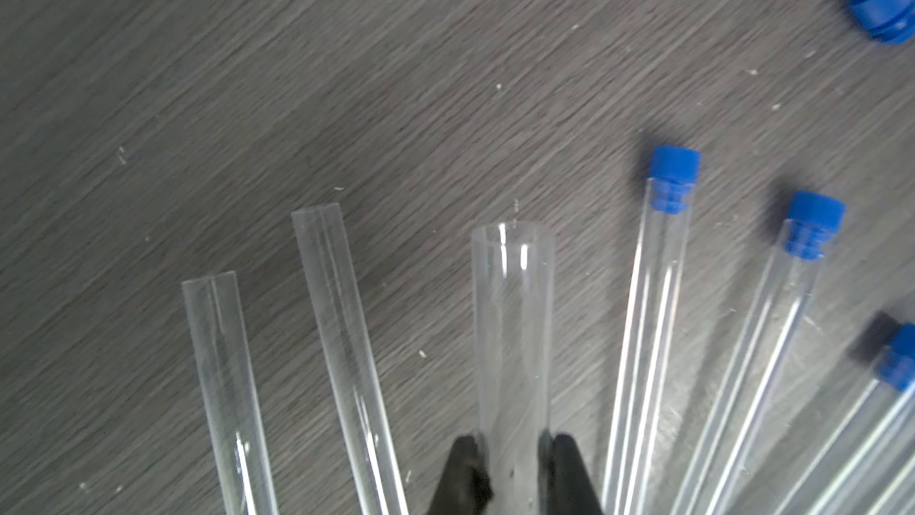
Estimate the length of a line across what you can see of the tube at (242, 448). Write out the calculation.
True size ~ 1.8 cm
Edges: (214, 454), (265, 445)
Size in pixels = sqrt((265 - 214)**2 + (454 - 445)**2) = 52 px
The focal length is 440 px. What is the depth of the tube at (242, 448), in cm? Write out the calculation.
Distance from the camera = focal length * true size / size in pixels = 440 * 1.8 / 52 = 15.2 cm
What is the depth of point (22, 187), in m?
0.153
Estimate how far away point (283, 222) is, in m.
0.156
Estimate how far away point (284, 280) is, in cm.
15.6
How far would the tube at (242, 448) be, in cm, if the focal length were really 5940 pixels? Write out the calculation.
Distance from the camera = focal length * true size / size in pixels = 5940 * 1.8 / 52 = 205.6 cm
